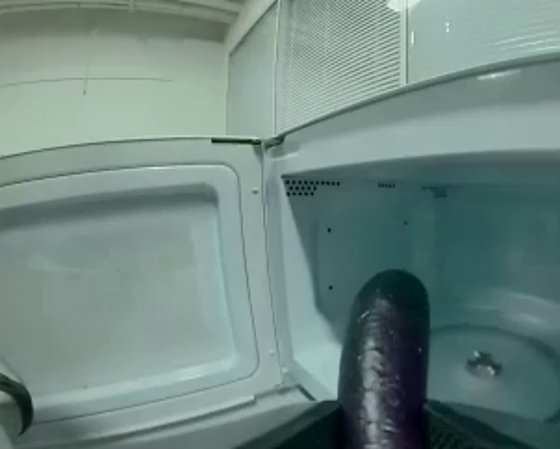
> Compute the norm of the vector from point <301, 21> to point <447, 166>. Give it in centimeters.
183.0 centimeters
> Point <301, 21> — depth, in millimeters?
1531 millimeters
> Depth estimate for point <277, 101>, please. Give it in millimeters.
1816 millimeters
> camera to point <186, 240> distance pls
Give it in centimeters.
24.5 centimeters
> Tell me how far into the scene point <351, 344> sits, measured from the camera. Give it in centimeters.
10.7 centimeters
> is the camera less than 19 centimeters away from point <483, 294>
No
